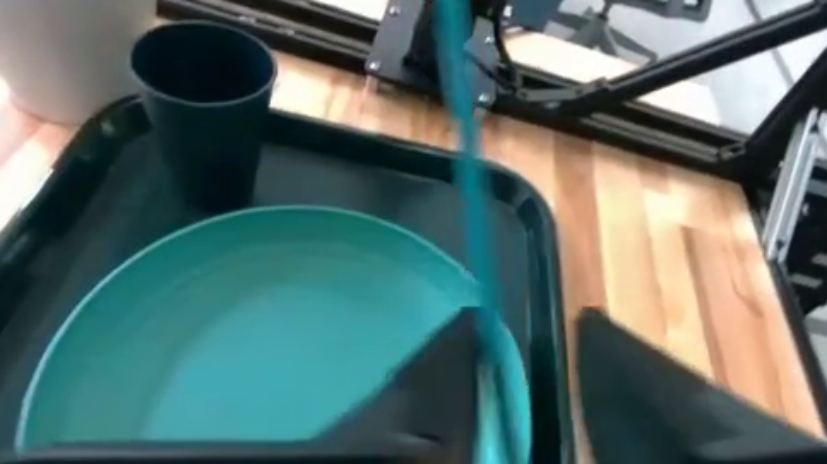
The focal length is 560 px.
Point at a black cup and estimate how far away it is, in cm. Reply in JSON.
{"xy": [204, 84], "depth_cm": 35.7}
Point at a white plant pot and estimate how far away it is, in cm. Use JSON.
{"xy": [41, 12], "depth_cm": 32.7}
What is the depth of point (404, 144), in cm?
46.4
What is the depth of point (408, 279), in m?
0.368
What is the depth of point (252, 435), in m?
0.294
